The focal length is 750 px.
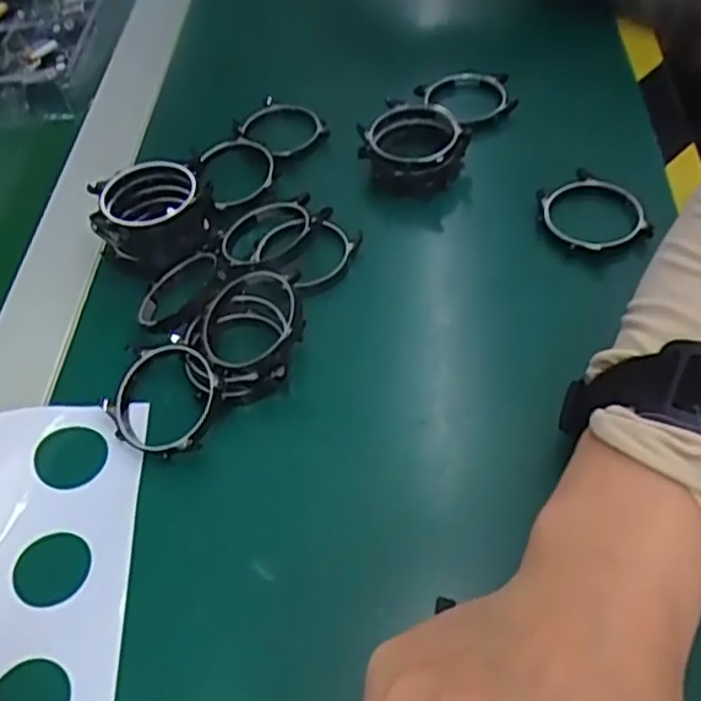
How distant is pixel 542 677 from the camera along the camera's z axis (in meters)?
0.182

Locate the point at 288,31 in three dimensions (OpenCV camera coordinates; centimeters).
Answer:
(-5.3, -27.2, 63.6)

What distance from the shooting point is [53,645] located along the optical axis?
0.849 feet

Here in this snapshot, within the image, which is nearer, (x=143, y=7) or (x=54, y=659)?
(x=54, y=659)

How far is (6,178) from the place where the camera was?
503 millimetres

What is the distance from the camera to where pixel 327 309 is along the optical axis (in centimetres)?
34.5

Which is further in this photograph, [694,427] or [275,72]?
[275,72]

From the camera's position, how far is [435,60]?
0.611 m

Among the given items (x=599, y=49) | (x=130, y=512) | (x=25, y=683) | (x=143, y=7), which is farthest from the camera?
(x=599, y=49)

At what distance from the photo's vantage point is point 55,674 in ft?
0.830

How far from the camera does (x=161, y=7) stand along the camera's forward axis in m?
0.514

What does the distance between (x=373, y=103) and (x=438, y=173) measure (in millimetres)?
354

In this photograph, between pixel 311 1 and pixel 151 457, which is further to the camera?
pixel 311 1

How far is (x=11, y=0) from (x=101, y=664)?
1.626 feet

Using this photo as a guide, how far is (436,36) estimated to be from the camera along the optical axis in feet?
1.870

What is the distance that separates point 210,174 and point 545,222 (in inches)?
7.33

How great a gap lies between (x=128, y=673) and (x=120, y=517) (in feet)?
0.188

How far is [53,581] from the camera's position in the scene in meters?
0.272

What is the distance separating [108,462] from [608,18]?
516 mm

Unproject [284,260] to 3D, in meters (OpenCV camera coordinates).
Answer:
(-0.030, -0.042, 0.345)

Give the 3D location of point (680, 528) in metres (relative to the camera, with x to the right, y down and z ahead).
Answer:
(0.094, 0.051, 0.213)

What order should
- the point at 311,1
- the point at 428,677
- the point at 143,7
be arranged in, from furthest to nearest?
the point at 311,1, the point at 143,7, the point at 428,677

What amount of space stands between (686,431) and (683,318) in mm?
48
